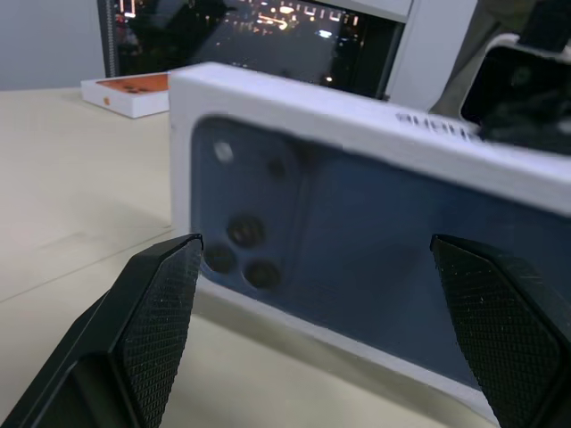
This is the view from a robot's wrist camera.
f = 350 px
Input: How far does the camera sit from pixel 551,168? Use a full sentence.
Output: The depth of pixel 551,168 is 10.2 cm.
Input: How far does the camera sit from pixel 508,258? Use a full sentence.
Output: The depth of pixel 508,258 is 7.6 cm.
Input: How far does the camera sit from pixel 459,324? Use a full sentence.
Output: The depth of pixel 459,324 is 8.7 cm.
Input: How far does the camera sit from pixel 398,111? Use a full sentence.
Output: The depth of pixel 398,111 is 12.4 cm.
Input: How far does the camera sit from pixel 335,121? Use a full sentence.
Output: The depth of pixel 335,121 is 11.1 cm.
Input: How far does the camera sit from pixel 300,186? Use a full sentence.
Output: The depth of pixel 300,186 is 12.6 cm.
